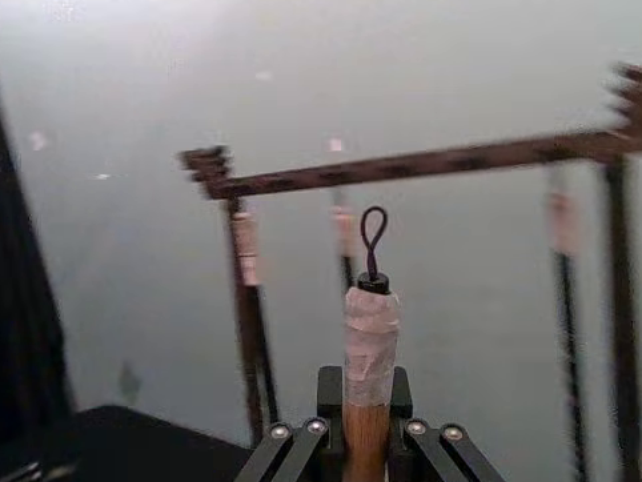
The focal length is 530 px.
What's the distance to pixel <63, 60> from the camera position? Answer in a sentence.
That's 77.1 centimeters.
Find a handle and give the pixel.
<368, 354>
